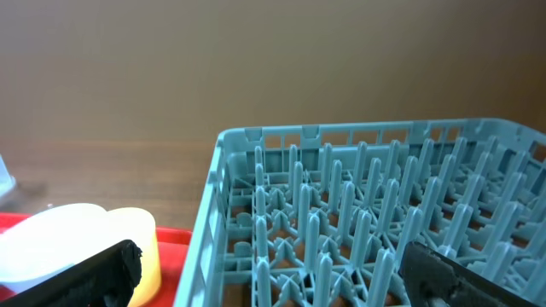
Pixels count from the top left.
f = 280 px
[request] How far does the yellow cup sit to either side of the jaws in centimetres?
[reply] 15.2 centimetres to the left
[request] How far must I push the gripper forward so the fingertips line up with the yellow cup in centimetres?
[reply] ~17.0 centimetres
